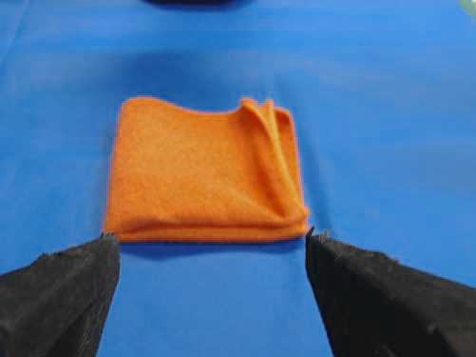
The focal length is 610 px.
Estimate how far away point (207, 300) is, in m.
0.38
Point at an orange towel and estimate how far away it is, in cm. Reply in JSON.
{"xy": [206, 171], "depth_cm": 44.1}
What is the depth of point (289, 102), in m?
0.55
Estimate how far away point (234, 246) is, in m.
0.41
